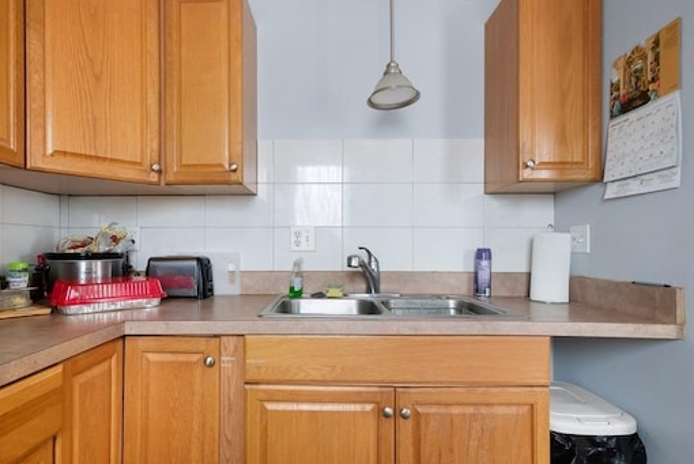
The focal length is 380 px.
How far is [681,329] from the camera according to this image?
3.65 ft

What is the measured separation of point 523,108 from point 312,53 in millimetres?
933

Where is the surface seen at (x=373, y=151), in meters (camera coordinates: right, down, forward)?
(0.11, -0.37, 1.76)

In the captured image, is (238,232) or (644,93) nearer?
(644,93)

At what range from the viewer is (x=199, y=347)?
1.08 meters

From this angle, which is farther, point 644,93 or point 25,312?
point 644,93

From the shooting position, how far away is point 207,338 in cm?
109

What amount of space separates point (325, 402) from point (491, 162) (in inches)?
47.9

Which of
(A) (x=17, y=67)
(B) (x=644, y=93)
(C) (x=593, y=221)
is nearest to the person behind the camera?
(A) (x=17, y=67)

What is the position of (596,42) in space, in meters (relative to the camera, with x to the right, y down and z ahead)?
(0.89, -0.68, 1.48)

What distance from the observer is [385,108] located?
4.91ft

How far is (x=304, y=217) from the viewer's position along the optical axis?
173 cm

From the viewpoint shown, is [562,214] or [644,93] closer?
[644,93]

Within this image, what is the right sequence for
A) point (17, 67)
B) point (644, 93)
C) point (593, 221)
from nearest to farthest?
point (17, 67) → point (644, 93) → point (593, 221)

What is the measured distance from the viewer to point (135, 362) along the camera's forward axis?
105cm

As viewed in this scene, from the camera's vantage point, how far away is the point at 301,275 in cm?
166

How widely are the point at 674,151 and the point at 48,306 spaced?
1.95m

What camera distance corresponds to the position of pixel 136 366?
3.44ft

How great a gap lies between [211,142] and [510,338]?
1.20 metres

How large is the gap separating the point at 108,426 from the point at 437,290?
1341mm

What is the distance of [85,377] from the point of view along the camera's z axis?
2.90 ft

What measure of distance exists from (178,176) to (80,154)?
0.32m

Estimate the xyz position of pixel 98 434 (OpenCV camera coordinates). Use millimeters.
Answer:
(-667, 544, 928)
